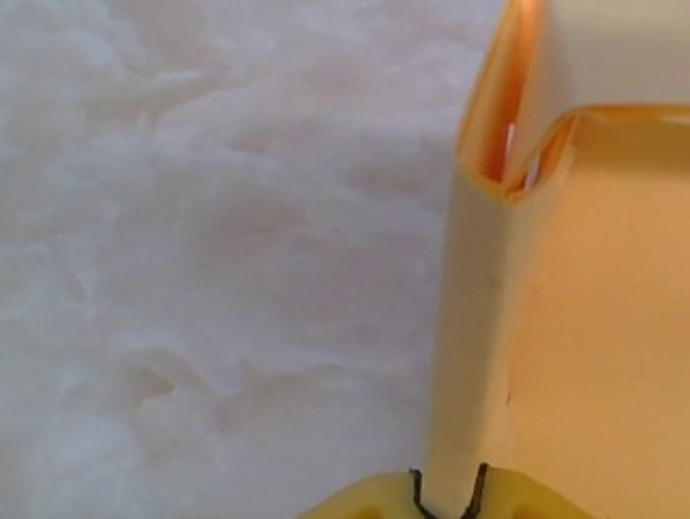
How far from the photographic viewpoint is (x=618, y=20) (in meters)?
0.07

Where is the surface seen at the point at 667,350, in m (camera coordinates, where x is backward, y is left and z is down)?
(-0.113, -0.044, 0.013)

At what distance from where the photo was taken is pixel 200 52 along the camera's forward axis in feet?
0.91

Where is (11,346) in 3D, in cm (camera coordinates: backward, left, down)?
(-21.5, 8.0, 2.1)

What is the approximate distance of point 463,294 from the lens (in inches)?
2.59

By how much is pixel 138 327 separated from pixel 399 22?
140 mm

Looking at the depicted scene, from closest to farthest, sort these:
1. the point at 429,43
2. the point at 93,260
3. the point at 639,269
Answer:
the point at 639,269 → the point at 93,260 → the point at 429,43

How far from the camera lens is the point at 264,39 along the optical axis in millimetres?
282

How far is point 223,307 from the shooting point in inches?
8.72

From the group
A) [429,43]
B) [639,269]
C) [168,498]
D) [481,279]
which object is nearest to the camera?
[481,279]

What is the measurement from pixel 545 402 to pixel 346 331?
0.10 meters

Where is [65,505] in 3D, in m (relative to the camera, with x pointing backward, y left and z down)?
(-0.192, 0.060, 0.053)

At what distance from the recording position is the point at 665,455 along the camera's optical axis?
4.87 inches

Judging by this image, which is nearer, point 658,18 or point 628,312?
point 658,18

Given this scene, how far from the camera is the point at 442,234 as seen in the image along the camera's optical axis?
235 mm

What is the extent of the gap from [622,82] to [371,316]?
15.9 centimetres

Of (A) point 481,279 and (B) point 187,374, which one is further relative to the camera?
(B) point 187,374

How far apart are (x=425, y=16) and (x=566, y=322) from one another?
0.20 meters

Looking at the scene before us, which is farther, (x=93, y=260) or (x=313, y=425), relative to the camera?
(x=93, y=260)

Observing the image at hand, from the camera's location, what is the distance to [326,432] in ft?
0.66

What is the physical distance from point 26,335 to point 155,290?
0.03 meters

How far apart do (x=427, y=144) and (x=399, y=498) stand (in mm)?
181

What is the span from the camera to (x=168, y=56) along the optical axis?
0.28 metres
